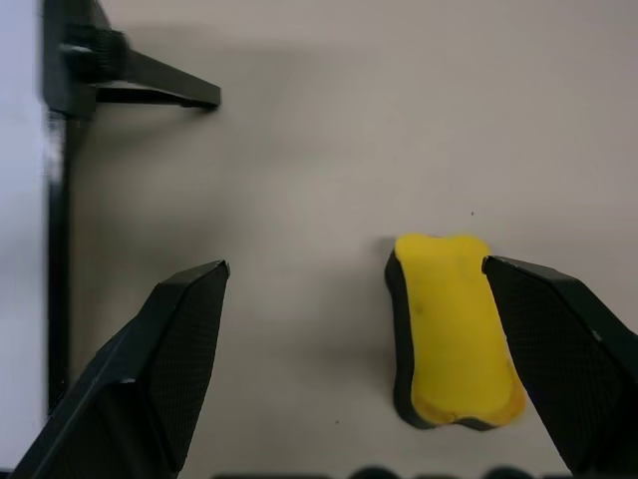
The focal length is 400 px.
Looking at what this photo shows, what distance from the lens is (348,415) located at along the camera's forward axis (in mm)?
141

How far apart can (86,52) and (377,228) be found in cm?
12.2

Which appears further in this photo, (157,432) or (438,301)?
(438,301)

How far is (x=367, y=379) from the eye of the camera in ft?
0.49

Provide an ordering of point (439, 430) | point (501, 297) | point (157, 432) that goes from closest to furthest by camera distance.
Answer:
point (157, 432) < point (501, 297) < point (439, 430)

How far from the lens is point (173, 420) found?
6.7 centimetres

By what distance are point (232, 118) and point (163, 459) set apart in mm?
143

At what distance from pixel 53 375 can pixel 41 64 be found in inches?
3.33

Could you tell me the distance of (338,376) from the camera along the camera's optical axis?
0.15m

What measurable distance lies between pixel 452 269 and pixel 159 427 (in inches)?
4.63

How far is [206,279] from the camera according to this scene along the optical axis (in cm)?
8.6

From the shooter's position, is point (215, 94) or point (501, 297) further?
point (215, 94)

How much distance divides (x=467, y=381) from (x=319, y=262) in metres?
0.07

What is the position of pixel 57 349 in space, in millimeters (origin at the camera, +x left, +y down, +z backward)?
(71, 31, -108)

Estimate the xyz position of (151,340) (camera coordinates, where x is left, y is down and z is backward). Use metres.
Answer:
(0.026, 0.016, -0.063)

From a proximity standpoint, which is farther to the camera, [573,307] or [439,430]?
[439,430]

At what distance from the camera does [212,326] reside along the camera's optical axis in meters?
0.09

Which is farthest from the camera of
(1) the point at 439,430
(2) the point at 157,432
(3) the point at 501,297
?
(1) the point at 439,430

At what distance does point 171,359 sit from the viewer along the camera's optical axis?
0.07 meters

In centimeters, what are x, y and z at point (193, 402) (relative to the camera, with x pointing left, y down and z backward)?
(2.3, 3.2, -7.6)

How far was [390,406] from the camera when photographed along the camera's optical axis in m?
0.14

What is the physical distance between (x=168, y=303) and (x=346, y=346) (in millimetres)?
97

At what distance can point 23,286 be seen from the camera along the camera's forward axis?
0.11 metres
